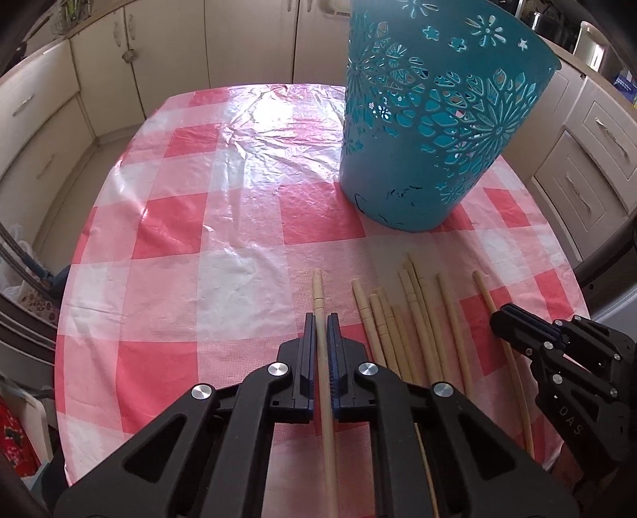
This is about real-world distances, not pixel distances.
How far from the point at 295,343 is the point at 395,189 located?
106mm

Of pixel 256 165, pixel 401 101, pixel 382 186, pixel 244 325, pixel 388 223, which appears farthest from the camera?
pixel 256 165

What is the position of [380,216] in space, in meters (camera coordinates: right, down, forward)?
(0.044, -0.030, 0.167)

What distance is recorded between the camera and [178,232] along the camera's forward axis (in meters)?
0.150

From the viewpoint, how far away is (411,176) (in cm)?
12.8

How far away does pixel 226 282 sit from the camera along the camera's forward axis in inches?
5.38

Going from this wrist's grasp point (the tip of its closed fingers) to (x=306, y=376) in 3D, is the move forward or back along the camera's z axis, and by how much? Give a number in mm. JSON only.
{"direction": "back", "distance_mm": 51}

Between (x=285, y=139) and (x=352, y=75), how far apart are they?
11.8 cm

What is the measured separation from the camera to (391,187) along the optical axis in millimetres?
142

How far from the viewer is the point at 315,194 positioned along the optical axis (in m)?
0.181

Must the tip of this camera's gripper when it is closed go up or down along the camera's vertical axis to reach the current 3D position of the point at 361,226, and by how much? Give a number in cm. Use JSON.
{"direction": "up", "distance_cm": 5.7}

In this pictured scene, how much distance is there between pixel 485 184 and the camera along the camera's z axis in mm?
225

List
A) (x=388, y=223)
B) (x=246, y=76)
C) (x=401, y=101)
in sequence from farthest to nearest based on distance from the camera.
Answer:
(x=246, y=76) > (x=388, y=223) > (x=401, y=101)

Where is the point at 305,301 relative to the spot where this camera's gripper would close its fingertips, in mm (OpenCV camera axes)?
(-6, -11, 6)

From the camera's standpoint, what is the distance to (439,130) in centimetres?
9.6

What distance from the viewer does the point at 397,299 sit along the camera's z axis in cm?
14.3

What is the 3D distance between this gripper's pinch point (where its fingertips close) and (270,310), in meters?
0.026

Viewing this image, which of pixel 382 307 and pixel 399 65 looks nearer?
pixel 399 65

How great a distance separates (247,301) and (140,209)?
121 mm

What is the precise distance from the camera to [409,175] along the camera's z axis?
0.127 m

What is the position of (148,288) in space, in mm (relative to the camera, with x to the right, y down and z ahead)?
(-105, 18, 126)

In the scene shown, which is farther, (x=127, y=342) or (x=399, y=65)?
(x=127, y=342)

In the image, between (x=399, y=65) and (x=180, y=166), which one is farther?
(x=180, y=166)

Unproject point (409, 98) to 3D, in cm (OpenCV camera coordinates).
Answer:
(4.3, -7.4, 9.0)

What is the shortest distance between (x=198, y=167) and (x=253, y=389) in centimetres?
18.7

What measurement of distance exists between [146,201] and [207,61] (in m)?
0.999
